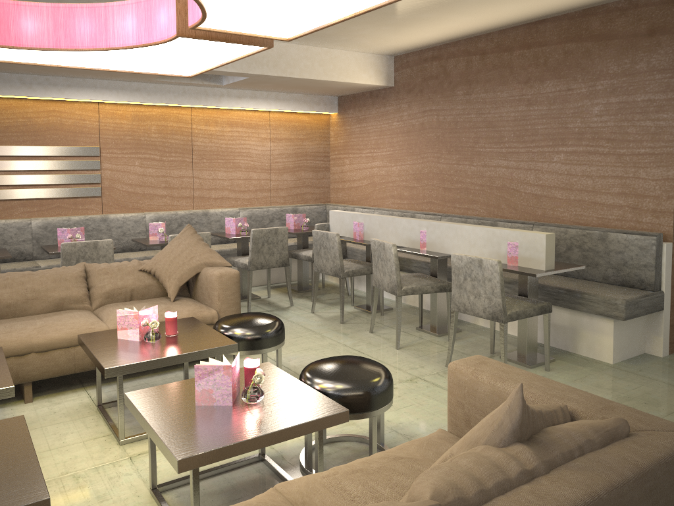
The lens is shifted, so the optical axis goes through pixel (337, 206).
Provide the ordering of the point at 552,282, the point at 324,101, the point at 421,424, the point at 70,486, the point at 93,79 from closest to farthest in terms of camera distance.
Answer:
the point at 70,486 < the point at 421,424 < the point at 552,282 < the point at 93,79 < the point at 324,101

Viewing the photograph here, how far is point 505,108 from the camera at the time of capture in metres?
5.09

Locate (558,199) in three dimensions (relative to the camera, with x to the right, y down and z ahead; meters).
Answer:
(1.79, -0.06, 4.70)

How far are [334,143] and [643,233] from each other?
410cm

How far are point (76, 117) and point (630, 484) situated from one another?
18.7 feet

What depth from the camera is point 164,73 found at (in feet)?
11.9

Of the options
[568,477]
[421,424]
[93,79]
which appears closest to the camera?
[568,477]

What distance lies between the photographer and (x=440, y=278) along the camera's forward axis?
459 centimetres

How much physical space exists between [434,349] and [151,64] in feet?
8.83

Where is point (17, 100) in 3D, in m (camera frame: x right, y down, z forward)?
(-3.00, -1.00, 5.47)

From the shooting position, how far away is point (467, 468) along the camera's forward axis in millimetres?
1297

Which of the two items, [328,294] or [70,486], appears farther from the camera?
[328,294]

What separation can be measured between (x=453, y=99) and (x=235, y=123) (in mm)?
2542

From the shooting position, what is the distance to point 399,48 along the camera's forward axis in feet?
19.3

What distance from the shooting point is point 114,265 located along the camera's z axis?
4037 mm

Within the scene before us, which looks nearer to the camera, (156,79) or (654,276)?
(654,276)

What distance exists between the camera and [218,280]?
152 inches

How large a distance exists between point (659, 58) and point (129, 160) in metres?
4.87

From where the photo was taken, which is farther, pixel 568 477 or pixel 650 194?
pixel 650 194

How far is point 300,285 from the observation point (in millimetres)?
6221

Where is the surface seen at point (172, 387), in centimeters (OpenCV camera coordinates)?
(-68, 75, 242)

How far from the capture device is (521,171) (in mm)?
4988

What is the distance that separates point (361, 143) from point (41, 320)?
4.19m
